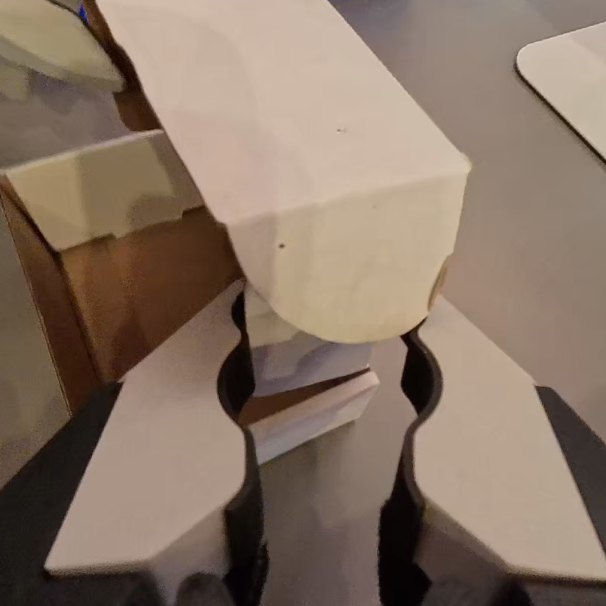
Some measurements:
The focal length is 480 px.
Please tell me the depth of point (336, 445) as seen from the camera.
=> Relative to the camera, point (336, 445) sits at a depth of 8.6 in.
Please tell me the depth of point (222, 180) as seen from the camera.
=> Relative to the camera, point (222, 180) sits at a depth of 3.4 in.
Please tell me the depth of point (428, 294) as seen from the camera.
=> Relative to the camera, point (428, 294) sits at a depth of 3.9 in.
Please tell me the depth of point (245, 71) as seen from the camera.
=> Relative to the camera, point (245, 71) sits at a depth of 4.0 in.
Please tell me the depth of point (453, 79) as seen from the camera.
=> Relative to the camera, point (453, 79) sits at a depth of 14.0 in.
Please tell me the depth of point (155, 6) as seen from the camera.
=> Relative to the camera, point (155, 6) sits at a depth of 4.4 in.
